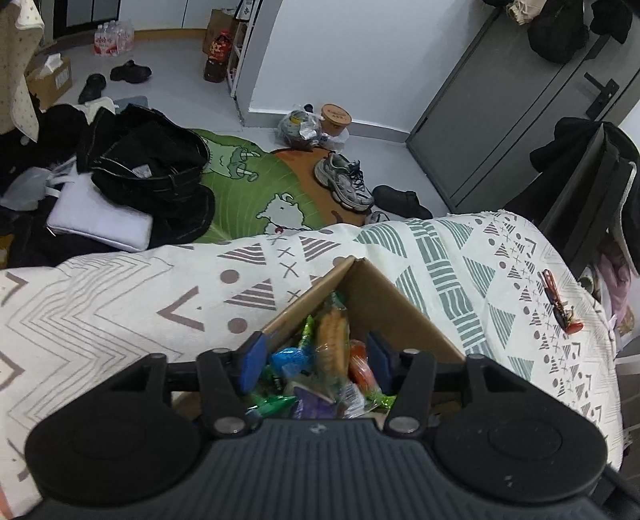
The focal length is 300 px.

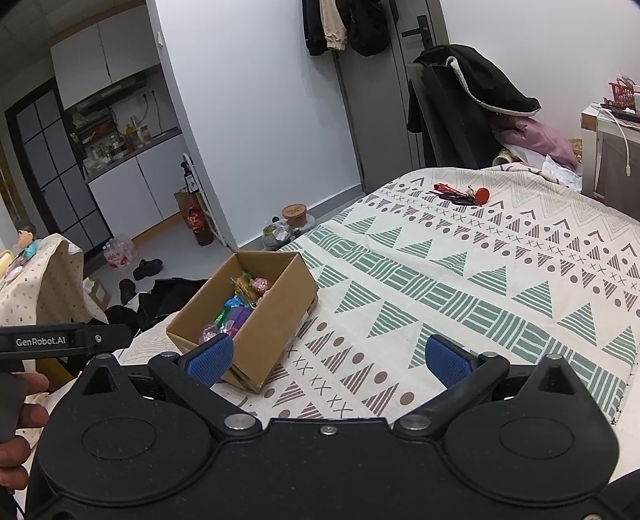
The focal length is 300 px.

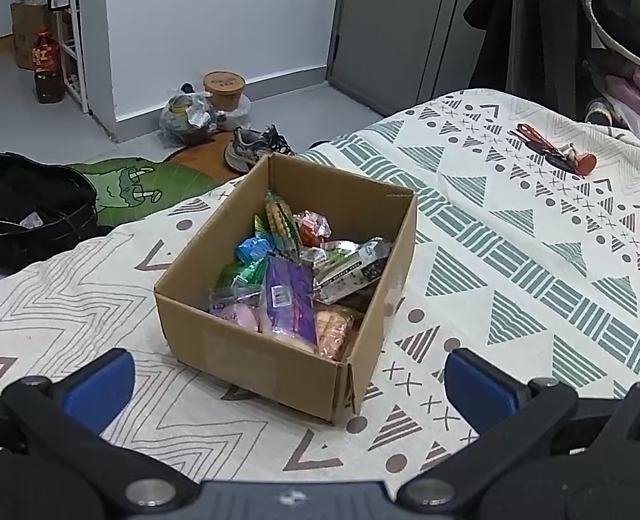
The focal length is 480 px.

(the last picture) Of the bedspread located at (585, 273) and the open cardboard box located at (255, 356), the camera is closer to the open cardboard box.
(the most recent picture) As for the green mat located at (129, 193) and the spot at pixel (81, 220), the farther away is the green mat located at (129, 193).
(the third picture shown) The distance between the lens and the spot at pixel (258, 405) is 0.366 metres.
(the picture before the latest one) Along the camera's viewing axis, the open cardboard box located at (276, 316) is 0.392 metres out.
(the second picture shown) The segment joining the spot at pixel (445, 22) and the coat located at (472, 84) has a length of 0.473 metres.
